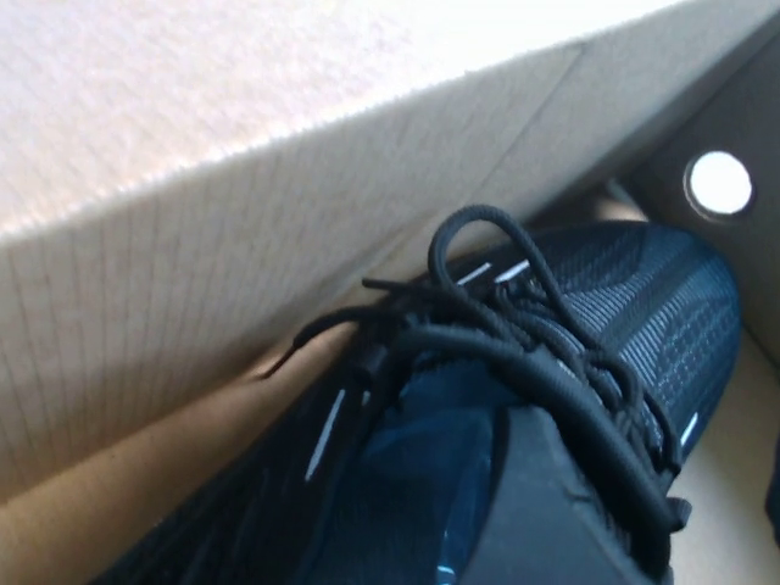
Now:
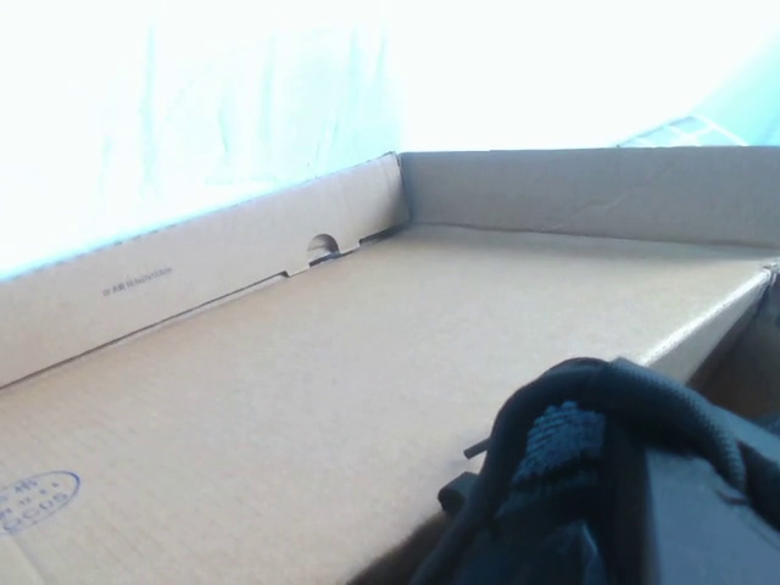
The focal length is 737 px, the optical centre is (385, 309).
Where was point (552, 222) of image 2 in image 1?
out of view
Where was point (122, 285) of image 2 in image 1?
out of view
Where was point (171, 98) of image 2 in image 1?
out of view
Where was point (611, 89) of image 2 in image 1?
out of view
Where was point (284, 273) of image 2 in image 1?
out of view
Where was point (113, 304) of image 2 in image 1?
out of view
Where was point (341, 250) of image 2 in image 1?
out of view
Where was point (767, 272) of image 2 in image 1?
out of view
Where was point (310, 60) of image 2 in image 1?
out of view
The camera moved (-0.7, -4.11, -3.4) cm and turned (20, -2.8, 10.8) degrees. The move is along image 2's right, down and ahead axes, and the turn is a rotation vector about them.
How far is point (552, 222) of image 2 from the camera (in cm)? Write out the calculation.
Same point in image 1: out of view, so can't triangulate
Estimated depth: about 36.5 cm
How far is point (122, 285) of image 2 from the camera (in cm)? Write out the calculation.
Same point in image 1: out of view, so can't triangulate
Estimated depth: about 33.8 cm
